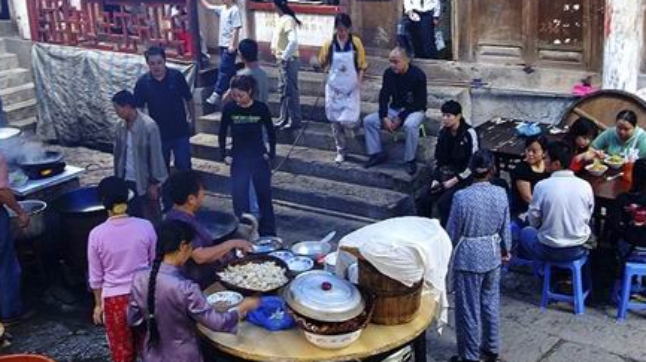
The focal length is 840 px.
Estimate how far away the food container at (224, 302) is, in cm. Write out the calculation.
Edges: (207, 302), (243, 298)
Real span: about 28.3 cm
Span in pixels = sqrt((243 - 207)^2 + (302 - 298)^2) = 36 px
Distance from the camera = focal length * real span / span in pixels = 840 * 28.3 / 36 = 660.3 cm
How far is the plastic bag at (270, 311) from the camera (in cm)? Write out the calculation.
Edges: (245, 319), (294, 319)
Real span: about 37.1 cm
Span in pixels = 294 - 245 = 49 px
Distance from the camera = focal length * real span / span in pixels = 840 * 37.1 / 49 = 636.0 cm
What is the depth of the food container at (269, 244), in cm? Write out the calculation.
Edges: (251, 245), (283, 245)
Real span: about 29.4 cm
Span in pixels = 283 - 251 = 32 px
Distance from the camera = focal length * real span / span in pixels = 840 * 29.4 / 32 = 771.8 cm
